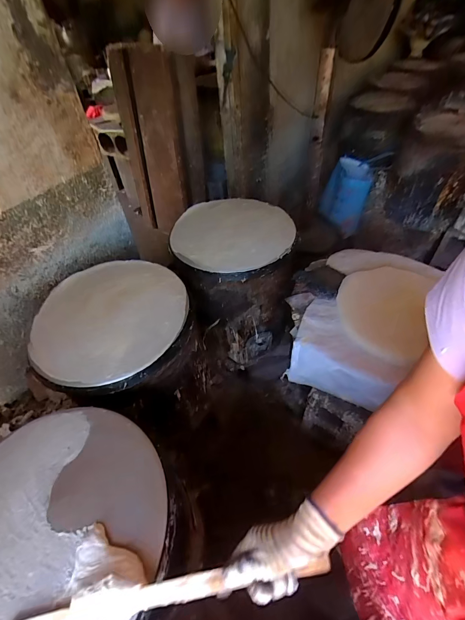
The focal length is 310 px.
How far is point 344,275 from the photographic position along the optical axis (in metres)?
1.046

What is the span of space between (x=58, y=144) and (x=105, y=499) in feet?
2.651

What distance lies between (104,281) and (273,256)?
45.8 centimetres

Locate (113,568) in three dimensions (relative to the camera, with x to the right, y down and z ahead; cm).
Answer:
(-15.8, 34.3, 40.6)

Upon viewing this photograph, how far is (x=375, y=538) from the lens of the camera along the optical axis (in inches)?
19.61

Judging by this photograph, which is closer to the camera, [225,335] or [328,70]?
[225,335]

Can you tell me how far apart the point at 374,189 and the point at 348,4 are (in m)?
0.859

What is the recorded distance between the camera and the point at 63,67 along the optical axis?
2.409 ft

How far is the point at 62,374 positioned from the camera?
2.068 ft

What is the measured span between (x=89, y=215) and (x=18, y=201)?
18.7 centimetres

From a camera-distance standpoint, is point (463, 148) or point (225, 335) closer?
point (225, 335)

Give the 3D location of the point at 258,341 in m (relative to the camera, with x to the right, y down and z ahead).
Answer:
(0.093, 0.112, 1.076)

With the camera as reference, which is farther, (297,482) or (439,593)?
(297,482)

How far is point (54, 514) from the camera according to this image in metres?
0.464

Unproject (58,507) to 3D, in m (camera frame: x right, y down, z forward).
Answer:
(-0.269, 0.304, 0.471)

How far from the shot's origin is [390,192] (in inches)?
67.54

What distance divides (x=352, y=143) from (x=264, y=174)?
52.0 centimetres

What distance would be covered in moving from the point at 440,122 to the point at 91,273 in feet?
6.046

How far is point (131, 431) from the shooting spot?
1.805 ft

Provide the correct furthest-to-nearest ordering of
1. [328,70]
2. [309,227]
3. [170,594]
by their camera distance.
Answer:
[309,227], [328,70], [170,594]

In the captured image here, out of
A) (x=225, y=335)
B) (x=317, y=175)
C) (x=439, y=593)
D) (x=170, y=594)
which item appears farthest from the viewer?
(x=317, y=175)

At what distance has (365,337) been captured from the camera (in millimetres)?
909

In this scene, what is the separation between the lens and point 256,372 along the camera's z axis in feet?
4.308
